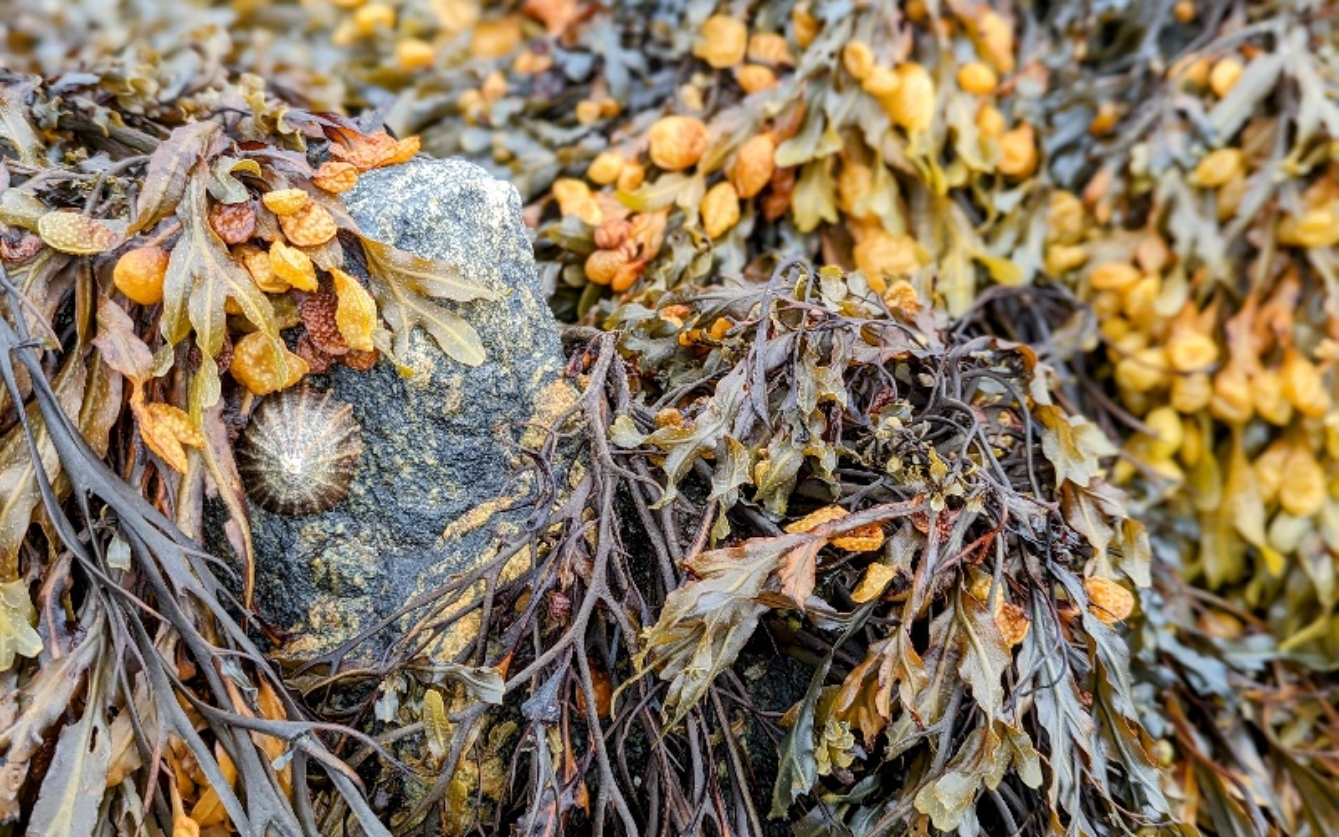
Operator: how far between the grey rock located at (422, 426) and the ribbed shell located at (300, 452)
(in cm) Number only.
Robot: 4.1
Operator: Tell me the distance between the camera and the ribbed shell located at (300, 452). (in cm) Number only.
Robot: 45.2
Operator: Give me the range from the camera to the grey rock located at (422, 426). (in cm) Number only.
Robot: 47.2
